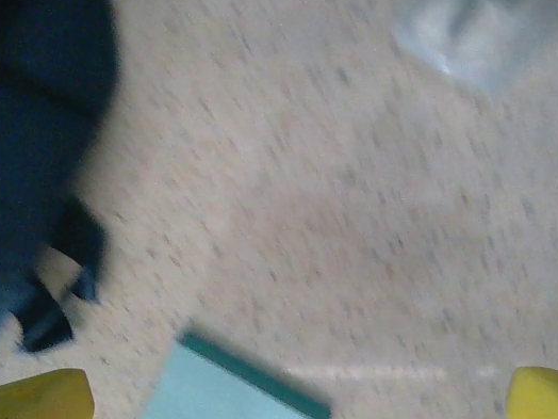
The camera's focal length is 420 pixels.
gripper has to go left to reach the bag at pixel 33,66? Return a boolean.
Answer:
True
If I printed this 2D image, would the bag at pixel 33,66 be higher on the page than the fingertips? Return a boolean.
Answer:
True.
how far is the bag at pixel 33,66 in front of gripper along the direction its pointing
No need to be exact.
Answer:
10 cm.
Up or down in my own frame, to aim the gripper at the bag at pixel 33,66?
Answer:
Up.
